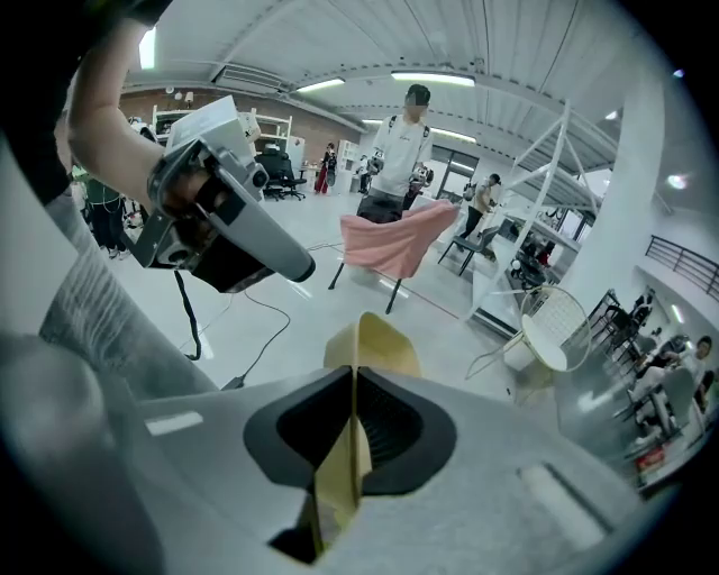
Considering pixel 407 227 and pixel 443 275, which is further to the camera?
pixel 443 275

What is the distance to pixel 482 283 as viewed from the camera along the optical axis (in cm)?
171.8

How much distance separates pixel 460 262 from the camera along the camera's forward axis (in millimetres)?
2552

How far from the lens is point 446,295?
65.18 inches

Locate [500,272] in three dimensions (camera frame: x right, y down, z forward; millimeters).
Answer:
(1137, -87, 1085)

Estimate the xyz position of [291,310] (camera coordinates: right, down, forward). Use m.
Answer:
(-0.432, 0.186, 1.112)

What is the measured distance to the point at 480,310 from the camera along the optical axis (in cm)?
135.2

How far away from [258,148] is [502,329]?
526.7 centimetres

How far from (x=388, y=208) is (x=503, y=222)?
544.4 cm

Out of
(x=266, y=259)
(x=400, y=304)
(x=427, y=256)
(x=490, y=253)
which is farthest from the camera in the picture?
(x=490, y=253)

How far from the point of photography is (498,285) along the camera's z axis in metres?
1.76

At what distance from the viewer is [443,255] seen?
2.28 metres

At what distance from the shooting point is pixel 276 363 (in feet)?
2.64

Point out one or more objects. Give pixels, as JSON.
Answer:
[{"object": "white wire chair", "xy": [551, 327]}, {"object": "person", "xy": [401, 145]}]

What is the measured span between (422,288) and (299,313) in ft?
4.04

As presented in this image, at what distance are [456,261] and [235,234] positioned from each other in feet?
10.03

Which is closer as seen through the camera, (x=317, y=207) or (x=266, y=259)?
(x=266, y=259)

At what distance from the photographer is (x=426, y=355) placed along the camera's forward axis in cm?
103.0
